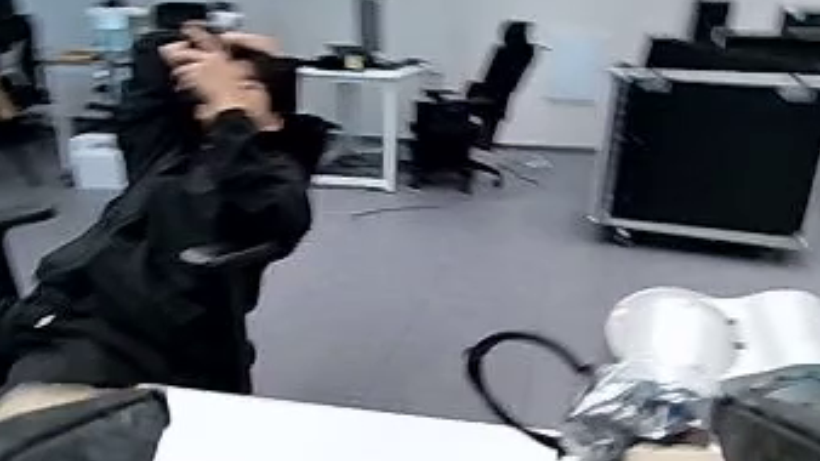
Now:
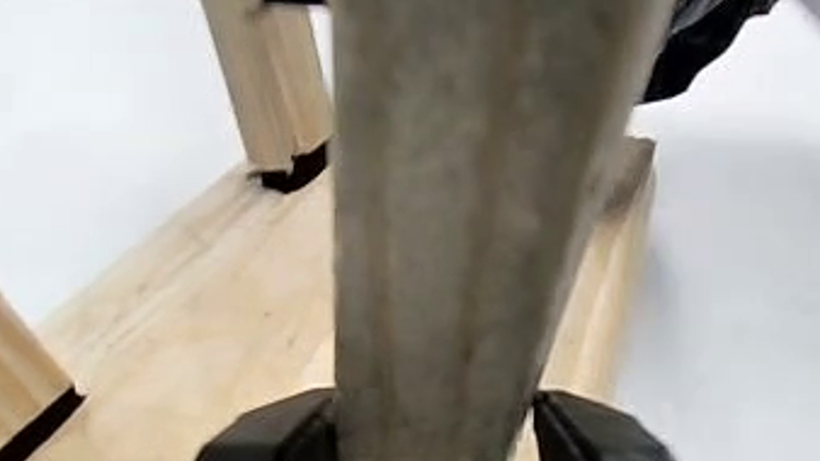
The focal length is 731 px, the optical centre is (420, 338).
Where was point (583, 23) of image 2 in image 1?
moved
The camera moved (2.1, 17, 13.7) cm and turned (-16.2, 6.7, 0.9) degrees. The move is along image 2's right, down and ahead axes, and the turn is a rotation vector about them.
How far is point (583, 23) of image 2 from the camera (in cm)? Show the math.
Match in image 1: it moved, so can't triangulate
Estimated depth ~ 5.1 cm
